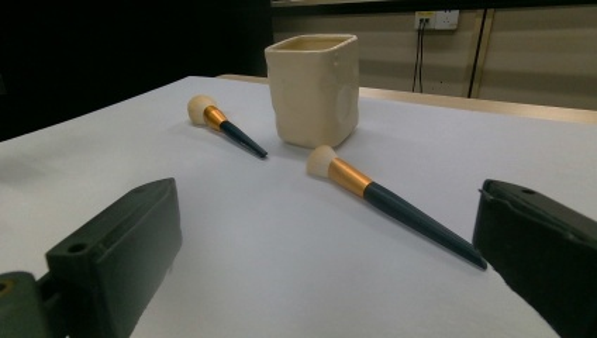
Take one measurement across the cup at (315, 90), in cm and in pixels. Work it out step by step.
Physical size ≈ 9.6 cm
Opposite edges: (271, 90), (358, 90)
Apparent size = 358 − 271 = 87 px
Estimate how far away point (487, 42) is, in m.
1.25
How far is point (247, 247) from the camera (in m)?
0.23
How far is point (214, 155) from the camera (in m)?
0.36
